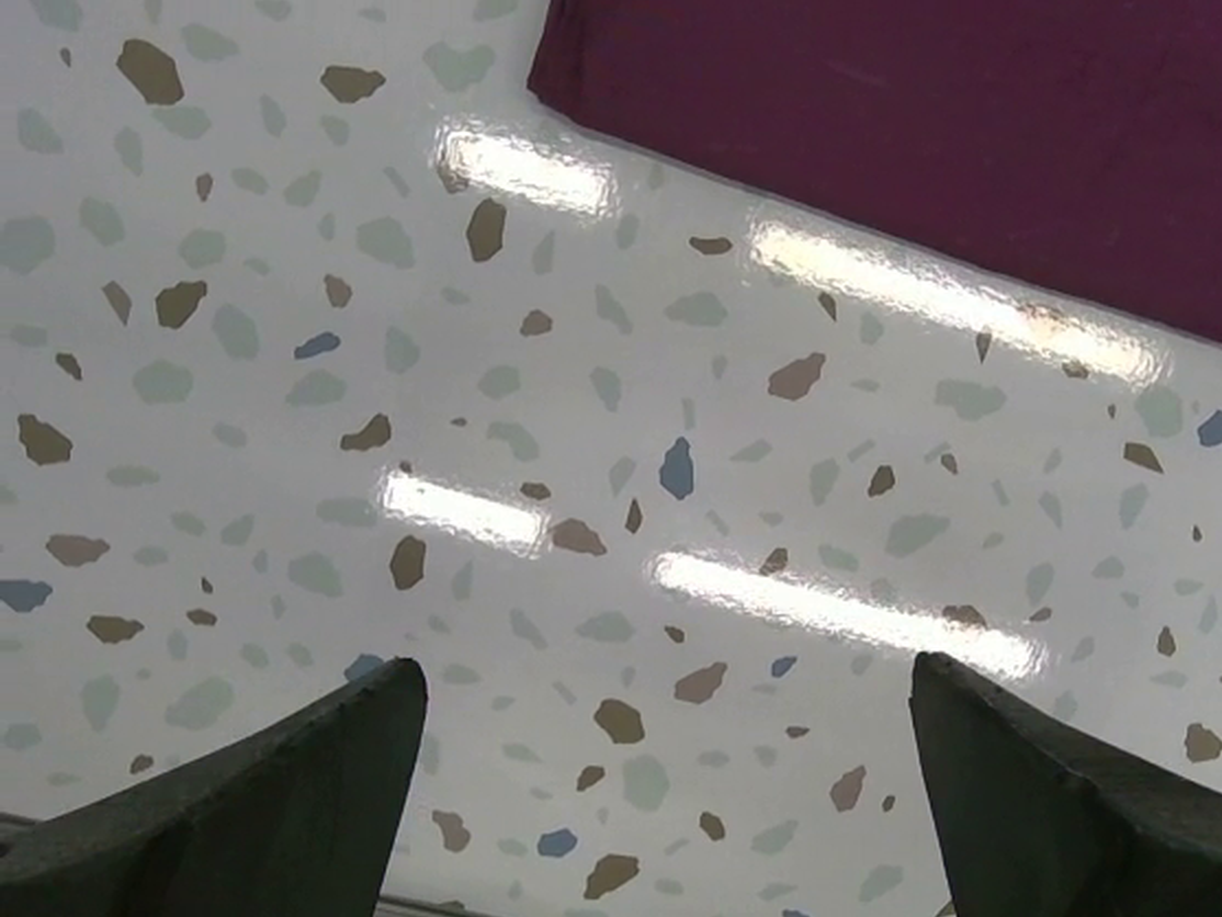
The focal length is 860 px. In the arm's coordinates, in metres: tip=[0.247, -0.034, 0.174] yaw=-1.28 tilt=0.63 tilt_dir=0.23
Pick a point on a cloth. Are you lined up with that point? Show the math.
Cloth: pixel (1177, 156)
Spot straight below the gripper: (668, 496)
Gap right in the picture ~ 0.173 m
Gap up in the picture ~ 0.117 m
Picture right, in the arm's axes = (cos(yaw), sin(yaw)) = (cos(-1.28), sin(-1.28)) = (0.287, -0.958)
Picture up, in the arm's axes = (-sin(yaw), cos(yaw)) = (0.958, 0.287)
Move = gap right * picture right + gap up * picture up = 0.173 * (0.287, -0.958) + 0.117 * (0.958, 0.287) = (0.162, -0.132) m
Target = tip + move = (0.247, -0.034) + (0.162, -0.132) = (0.409, -0.166) m
Distance to move = sqrt(0.162**2 + (-0.132)**2) = 0.209 m
Lined up (within 0.02 m)? 0.209 >= 0.02, so no
